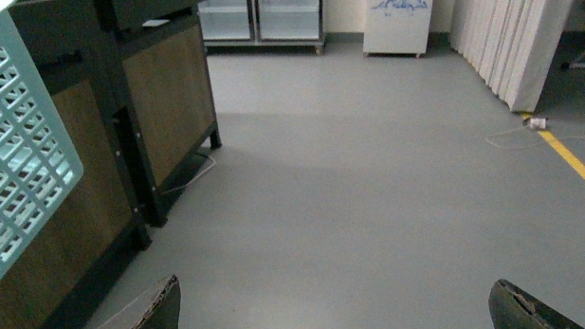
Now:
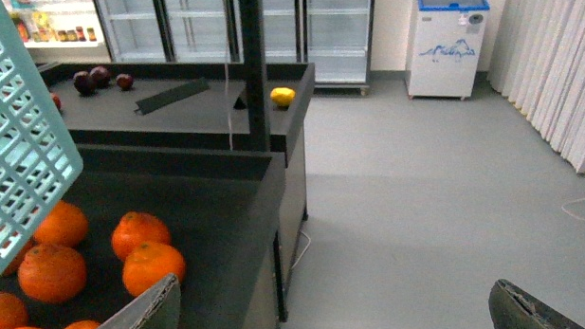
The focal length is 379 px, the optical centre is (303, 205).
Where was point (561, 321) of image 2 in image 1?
on the gripper
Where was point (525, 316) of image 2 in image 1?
on the gripper
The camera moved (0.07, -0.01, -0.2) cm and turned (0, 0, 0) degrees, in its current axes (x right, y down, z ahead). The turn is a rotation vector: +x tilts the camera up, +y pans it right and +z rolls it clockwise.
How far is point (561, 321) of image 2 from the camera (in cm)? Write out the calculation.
Same point in image 1: it moves with the camera, so can't triangulate
Depth ≈ 8.0 cm
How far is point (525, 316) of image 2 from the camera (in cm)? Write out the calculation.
Same point in image 1: it moves with the camera, so can't triangulate
Depth ≈ 8.5 cm
